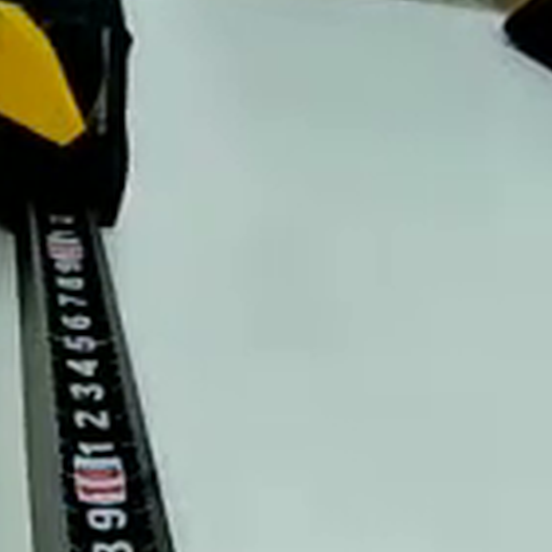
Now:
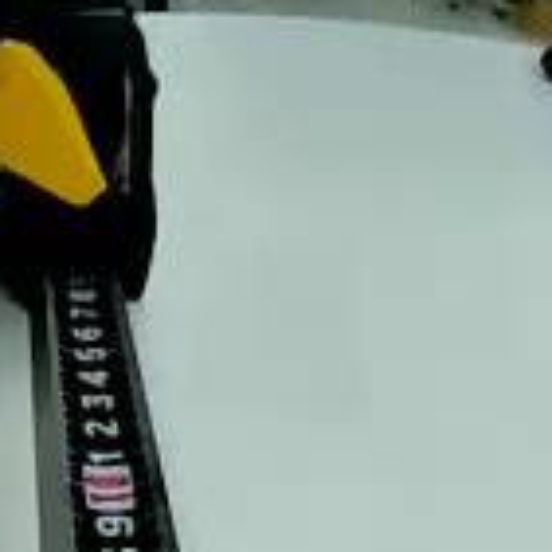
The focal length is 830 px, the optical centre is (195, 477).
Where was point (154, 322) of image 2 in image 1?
[129, 251]
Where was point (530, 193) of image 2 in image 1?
[487, 145]
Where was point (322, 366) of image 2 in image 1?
[282, 287]
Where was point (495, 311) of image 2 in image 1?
[446, 244]
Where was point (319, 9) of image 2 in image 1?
out of view
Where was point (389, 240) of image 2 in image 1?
[349, 183]
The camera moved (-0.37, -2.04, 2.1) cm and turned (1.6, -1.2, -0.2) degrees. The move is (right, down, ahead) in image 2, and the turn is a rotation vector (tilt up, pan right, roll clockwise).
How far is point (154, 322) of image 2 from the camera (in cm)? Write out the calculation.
Same point in image 1: (129, 251)
Lens distortion: too large to triangulate
Depth ≈ 24.7 cm
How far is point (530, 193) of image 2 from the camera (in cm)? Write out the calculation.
Same point in image 1: (487, 145)
Lens distortion: too large to triangulate
Depth ≈ 34.6 cm
